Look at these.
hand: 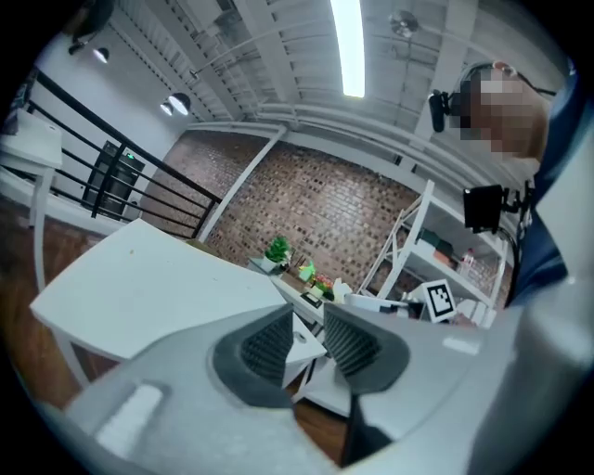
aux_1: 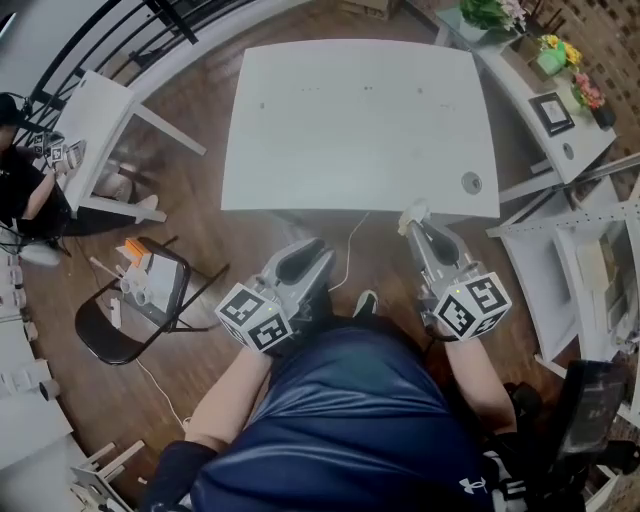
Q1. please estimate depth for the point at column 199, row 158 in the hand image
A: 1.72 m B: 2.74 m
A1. B

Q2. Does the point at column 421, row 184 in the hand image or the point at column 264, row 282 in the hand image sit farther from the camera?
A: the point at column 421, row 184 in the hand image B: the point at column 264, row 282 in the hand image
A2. A

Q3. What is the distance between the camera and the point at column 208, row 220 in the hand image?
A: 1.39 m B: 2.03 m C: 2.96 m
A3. B

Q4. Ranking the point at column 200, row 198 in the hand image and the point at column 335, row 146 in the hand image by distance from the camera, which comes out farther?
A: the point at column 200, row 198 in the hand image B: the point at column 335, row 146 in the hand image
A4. A

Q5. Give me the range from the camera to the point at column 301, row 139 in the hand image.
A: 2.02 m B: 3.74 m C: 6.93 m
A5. A

